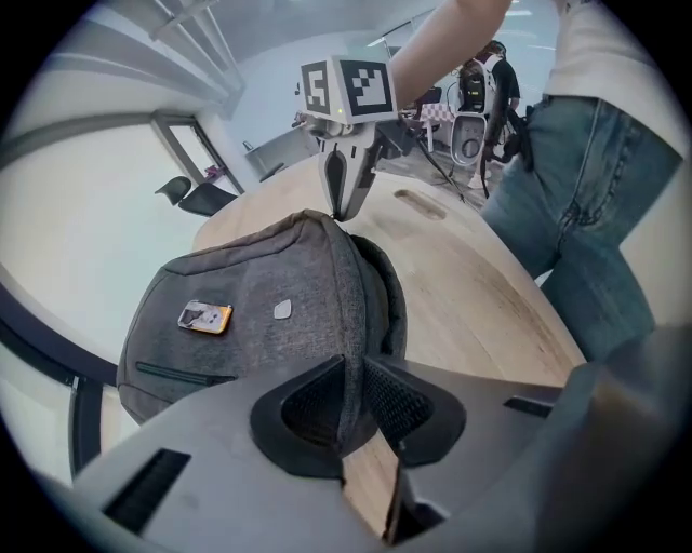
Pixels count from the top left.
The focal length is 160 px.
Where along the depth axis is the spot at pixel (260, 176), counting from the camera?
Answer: 2191 mm.
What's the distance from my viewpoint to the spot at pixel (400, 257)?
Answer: 199 mm.
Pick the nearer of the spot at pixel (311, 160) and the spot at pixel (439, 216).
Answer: The spot at pixel (439, 216).
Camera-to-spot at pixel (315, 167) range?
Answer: 524 mm.
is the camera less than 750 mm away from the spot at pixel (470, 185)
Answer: Nope.
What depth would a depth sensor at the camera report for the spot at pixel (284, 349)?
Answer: 137 mm.
